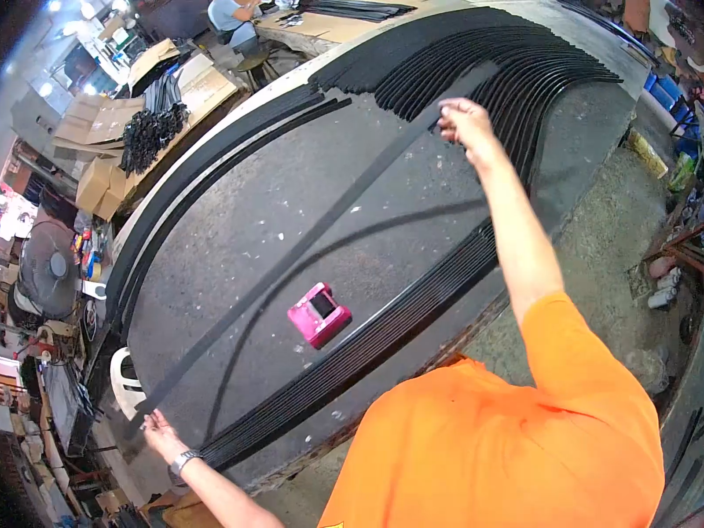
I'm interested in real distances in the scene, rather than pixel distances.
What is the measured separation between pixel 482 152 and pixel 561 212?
40.7 cm

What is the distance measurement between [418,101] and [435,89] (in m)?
0.083

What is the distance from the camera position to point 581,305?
3.786ft

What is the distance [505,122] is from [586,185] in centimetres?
31.3

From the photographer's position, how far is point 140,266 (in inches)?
31.50

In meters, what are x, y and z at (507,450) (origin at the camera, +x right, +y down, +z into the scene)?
(0.134, 0.165, 0.167)

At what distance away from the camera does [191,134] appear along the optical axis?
3.631 feet

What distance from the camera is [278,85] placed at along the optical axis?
960 millimetres

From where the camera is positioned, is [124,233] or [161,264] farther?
[124,233]

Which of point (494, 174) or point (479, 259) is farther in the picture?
point (479, 259)

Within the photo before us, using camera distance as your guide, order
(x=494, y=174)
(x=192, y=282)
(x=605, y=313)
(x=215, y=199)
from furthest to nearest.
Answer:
(x=605, y=313) > (x=215, y=199) > (x=192, y=282) > (x=494, y=174)

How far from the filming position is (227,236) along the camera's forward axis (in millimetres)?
746

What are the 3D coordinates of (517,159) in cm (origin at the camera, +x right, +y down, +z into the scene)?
(43.7, -28.5, 58.9)

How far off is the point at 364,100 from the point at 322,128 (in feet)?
0.580

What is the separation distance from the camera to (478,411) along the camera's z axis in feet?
0.880

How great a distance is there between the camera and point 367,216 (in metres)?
0.657

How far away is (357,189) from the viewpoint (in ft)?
1.895

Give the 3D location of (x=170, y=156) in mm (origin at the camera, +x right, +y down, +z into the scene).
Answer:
(-945, -557, 1087)

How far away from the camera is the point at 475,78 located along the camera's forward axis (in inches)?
27.41

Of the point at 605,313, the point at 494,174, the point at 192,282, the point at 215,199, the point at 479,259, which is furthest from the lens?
the point at 605,313

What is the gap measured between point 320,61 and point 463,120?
1003 millimetres

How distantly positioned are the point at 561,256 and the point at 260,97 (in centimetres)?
178.2

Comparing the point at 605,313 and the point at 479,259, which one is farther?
the point at 605,313
